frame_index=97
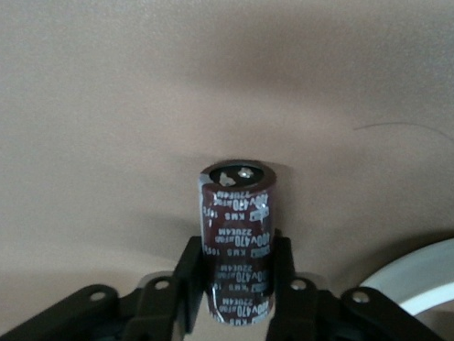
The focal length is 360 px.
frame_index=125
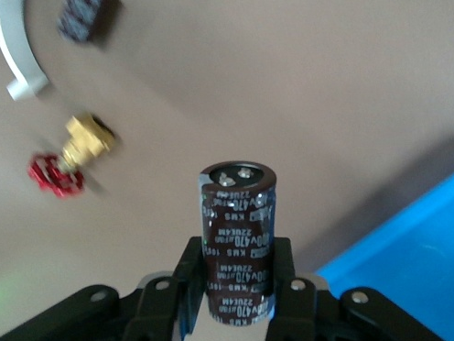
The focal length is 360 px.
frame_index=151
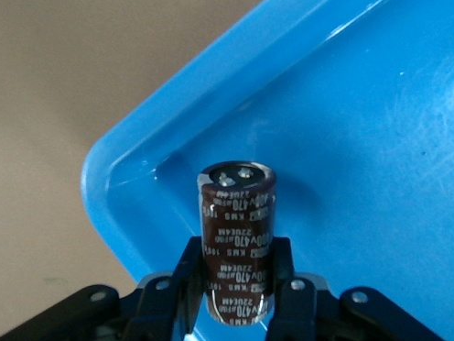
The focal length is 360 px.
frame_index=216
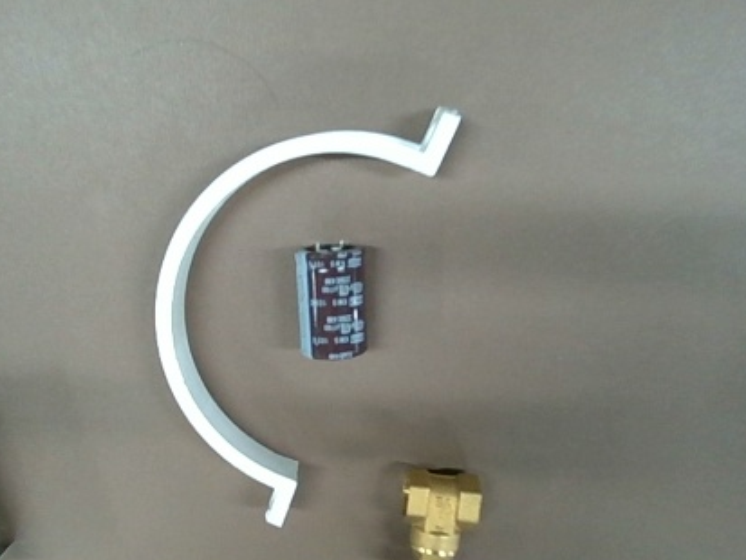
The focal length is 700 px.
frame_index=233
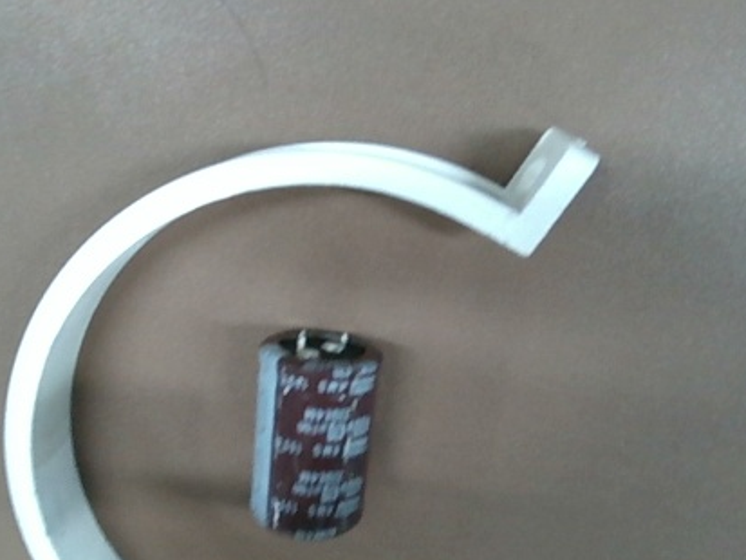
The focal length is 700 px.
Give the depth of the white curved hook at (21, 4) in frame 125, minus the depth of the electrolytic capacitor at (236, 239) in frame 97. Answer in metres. 0.180 m
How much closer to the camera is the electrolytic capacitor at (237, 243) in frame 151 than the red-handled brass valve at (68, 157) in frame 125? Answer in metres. 0.189 m
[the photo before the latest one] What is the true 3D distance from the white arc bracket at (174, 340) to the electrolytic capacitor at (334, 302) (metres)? 0.073 m
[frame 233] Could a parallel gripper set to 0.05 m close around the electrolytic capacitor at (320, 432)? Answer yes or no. Yes
